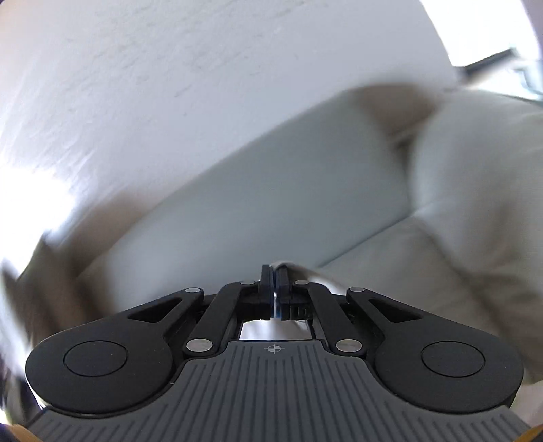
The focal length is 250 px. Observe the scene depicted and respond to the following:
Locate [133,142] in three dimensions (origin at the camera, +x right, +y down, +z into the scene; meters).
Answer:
(-0.352, -0.183, 0.519)

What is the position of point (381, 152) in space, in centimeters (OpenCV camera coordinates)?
(17.1, -10.9, 38.2)

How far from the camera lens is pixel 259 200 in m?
0.43

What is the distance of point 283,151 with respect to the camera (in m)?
0.42

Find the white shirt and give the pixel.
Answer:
(305, 270)

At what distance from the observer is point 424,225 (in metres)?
0.31

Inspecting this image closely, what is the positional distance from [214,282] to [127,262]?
23.9 cm

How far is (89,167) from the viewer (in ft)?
1.75

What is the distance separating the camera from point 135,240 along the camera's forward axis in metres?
0.50

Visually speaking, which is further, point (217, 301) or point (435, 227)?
point (435, 227)

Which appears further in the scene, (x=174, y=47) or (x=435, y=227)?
(x=174, y=47)

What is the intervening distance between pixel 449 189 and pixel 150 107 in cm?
60.6

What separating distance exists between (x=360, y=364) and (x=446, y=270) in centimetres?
25.9

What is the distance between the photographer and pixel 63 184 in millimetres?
547

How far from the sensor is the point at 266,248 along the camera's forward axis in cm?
44.3

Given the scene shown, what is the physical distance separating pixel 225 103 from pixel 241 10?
224 mm

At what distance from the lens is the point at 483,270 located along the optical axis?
0.691 ft

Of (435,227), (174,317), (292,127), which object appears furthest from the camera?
(292,127)
